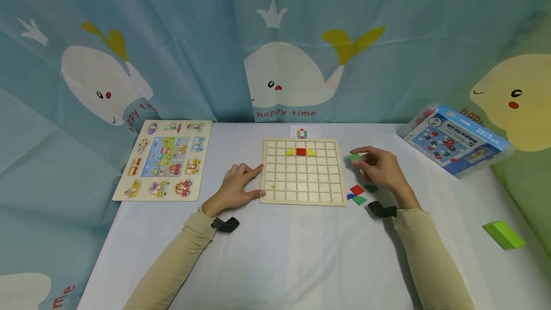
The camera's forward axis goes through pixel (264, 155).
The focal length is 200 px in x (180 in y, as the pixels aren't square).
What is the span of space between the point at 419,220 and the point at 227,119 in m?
0.600

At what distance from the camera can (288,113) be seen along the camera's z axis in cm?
63.1

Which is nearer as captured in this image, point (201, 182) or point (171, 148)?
point (201, 182)

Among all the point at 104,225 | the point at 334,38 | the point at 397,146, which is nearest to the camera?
the point at 334,38

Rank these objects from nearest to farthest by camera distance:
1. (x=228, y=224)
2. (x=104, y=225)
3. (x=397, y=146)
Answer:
(x=228, y=224) → (x=104, y=225) → (x=397, y=146)

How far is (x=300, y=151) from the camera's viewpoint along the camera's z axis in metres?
0.605

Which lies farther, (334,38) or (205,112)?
(205,112)

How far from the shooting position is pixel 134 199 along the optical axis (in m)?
0.537

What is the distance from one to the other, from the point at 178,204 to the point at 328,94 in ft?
1.651

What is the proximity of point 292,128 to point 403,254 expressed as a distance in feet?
1.477

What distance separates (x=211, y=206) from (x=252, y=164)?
0.568ft

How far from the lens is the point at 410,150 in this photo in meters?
0.605

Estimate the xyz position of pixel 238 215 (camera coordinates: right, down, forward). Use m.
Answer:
(-0.066, 0.167, 0.510)

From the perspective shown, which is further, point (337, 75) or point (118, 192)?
point (118, 192)

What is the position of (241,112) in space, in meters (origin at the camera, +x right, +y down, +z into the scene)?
(-0.080, -0.155, 0.683)

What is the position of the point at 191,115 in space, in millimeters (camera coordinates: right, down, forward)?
(-235, -138, 657)

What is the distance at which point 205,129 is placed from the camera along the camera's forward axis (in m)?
0.660

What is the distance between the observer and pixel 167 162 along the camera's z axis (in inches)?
23.41

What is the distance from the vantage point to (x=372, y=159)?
0.514 meters

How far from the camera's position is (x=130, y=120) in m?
0.650

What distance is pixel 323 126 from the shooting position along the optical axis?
65.9cm

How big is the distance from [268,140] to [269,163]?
0.285 ft

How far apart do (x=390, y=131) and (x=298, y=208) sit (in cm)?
40.6
